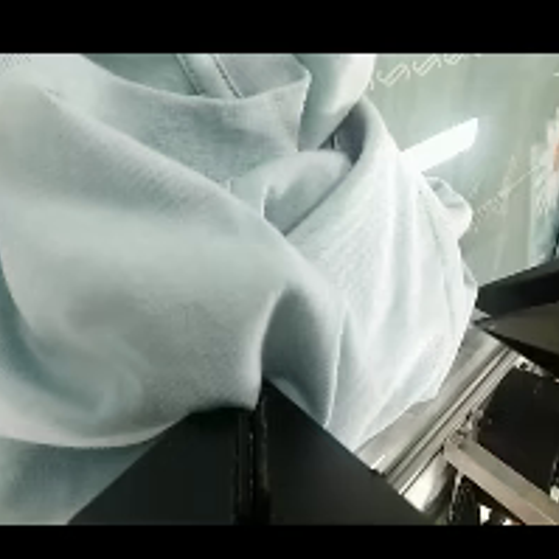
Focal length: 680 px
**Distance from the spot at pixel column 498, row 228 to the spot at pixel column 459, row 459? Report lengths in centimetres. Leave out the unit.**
19.7

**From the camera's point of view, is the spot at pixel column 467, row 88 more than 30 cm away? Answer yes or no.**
yes

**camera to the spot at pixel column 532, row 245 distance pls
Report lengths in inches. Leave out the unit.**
25.4

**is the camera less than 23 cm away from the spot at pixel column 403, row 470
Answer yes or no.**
no

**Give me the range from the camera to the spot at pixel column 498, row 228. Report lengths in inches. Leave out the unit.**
21.4

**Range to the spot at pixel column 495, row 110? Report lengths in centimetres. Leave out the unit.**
46.1

